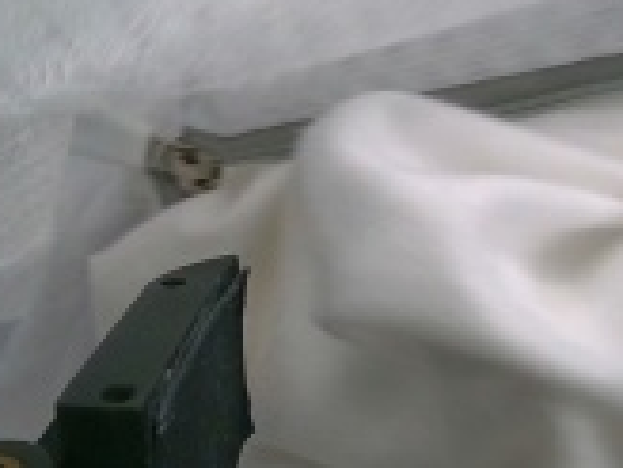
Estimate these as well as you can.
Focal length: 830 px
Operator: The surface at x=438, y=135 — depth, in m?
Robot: about 0.096 meters
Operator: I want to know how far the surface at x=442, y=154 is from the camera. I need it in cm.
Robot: about 9.5 centimeters
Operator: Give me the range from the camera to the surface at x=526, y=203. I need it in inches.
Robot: about 3.6 inches
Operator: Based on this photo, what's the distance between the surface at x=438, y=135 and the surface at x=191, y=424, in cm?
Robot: about 4.3 centimeters
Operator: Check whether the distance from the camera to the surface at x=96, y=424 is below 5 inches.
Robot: yes
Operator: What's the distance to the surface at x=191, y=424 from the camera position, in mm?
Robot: about 81 millimeters
